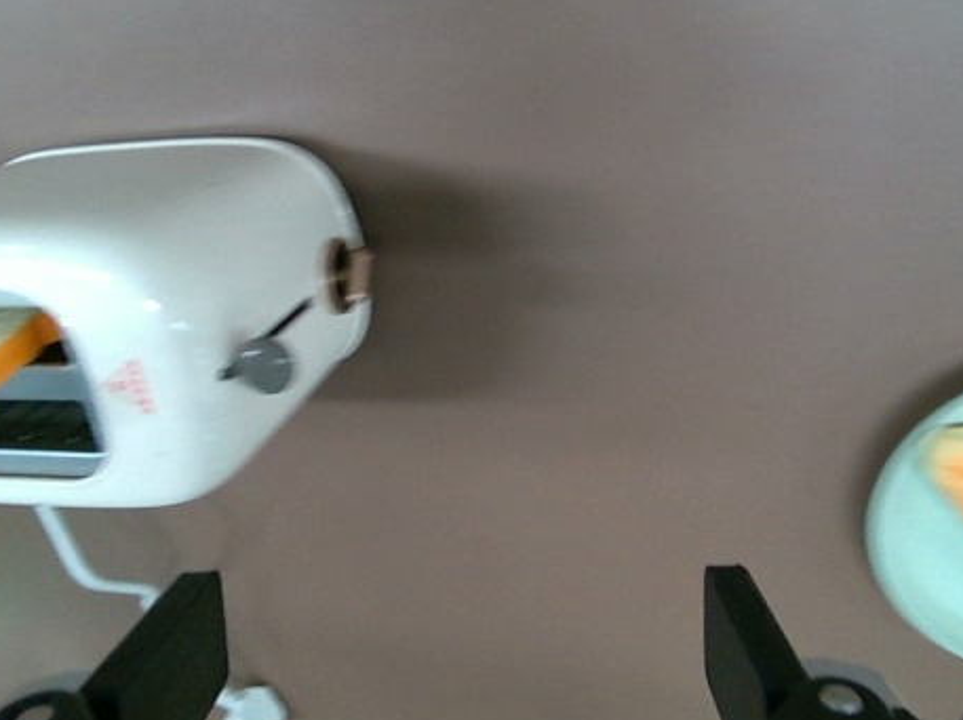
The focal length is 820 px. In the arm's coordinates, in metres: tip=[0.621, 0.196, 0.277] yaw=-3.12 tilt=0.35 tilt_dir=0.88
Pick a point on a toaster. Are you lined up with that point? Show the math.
Toaster: pixel (154, 260)
Going straight down, the gripper lands at: (634, 176)
Error right in the image ≈ -0.168 m
Error up in the image ≈ 0.000 m
Image right, in the arm's axes = (cos(yaw), sin(yaw)) = (cos(-3.12), sin(-3.12)) = (-1.000, -0.022)
Image up, in the arm's axes = (-sin(yaw), cos(yaw)) = (0.022, -1.000)
Move = error right * image right + error up * image up = -0.168 * (-1.000, -0.022) + 0.000 * (0.022, -1.000) = (0.168, 0.004) m
Target = tip + move = (0.621, 0.196) + (0.168, 0.004) = (0.789, 0.200) m
Distance to move = sqrt(0.168^2 + 0.004^2) = 0.168 m
Lined up (within 0.02 m)? 0.168 >= 0.02, so no
